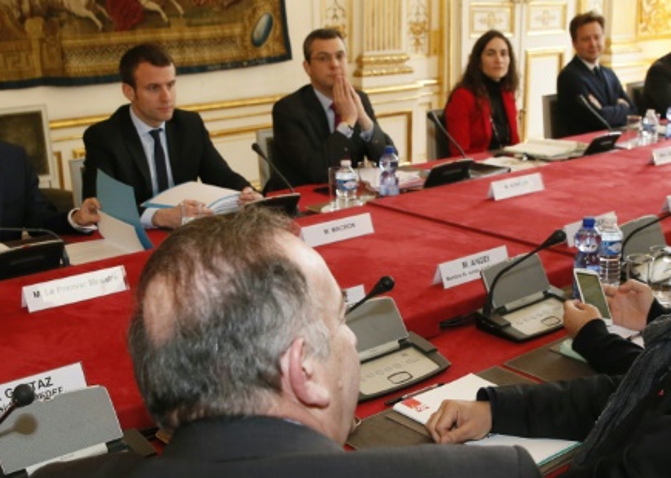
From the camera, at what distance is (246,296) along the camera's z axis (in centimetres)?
87

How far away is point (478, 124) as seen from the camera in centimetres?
445

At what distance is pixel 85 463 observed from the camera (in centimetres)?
85

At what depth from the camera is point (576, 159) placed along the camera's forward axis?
3755 millimetres

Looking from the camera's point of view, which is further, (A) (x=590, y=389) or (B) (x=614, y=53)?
(B) (x=614, y=53)

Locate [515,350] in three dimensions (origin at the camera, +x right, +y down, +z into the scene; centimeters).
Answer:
(39, 24, 188)

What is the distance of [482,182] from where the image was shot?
3308mm

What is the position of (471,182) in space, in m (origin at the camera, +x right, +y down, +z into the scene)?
(0.51, -0.21, 3.32)

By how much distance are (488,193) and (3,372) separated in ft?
6.06

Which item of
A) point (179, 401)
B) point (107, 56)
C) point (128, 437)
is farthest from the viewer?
point (107, 56)

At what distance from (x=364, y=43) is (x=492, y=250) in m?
3.94

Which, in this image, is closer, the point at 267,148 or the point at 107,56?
the point at 267,148

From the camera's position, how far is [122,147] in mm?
3354

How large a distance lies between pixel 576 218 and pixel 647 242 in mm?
327

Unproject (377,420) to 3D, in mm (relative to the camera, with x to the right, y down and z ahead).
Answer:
(73, 316, 1544)

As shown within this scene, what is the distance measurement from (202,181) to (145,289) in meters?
2.82

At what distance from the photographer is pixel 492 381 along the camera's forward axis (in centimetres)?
167

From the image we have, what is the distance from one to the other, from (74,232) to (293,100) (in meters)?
1.27

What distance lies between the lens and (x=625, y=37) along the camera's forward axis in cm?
763

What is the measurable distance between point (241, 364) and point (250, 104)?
481cm

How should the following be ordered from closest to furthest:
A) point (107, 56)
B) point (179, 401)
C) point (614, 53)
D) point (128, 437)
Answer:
point (179, 401) < point (128, 437) < point (107, 56) < point (614, 53)

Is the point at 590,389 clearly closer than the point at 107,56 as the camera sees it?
Yes

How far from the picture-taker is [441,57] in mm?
6391
